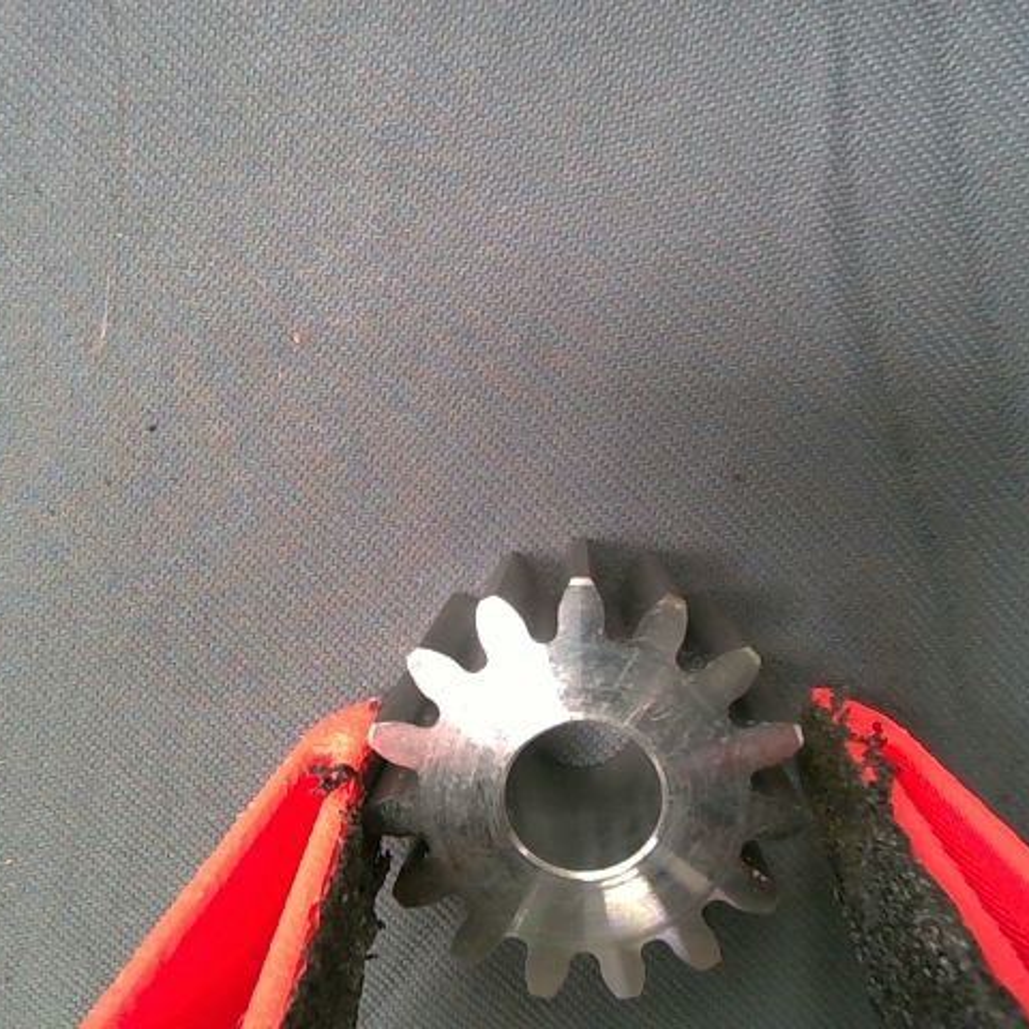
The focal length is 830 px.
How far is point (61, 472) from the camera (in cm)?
10.5
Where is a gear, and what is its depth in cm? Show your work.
Position in the image: (597, 852)
Opposite edges: (382, 756), (770, 818)
Apparent span = √((770 - 382)² + (818 - 756)²) = 393 px
Real span ≈ 3.7 cm
Distance = focal length · real span / apparent span = 830 · 3.7 / 393 = 7.8 cm
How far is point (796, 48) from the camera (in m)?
0.093
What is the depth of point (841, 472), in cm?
9.8
